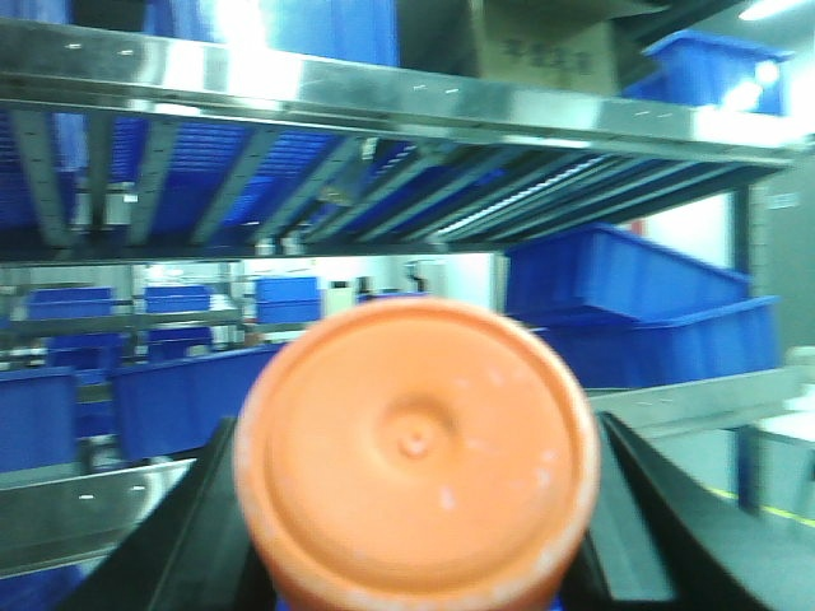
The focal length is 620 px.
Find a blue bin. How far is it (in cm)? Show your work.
Location: (592, 274)
Edges: (624, 231), (628, 320)
Apparent size = sqrt((628 - 624)^2 + (320 - 231)^2) = 89 px
True size ≈ 18.9 cm
Distance = focal length * true size / apparent size = 620 * 18.9 / 89 = 131.7 cm
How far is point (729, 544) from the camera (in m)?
0.07
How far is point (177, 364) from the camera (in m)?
1.44
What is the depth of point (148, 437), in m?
1.43
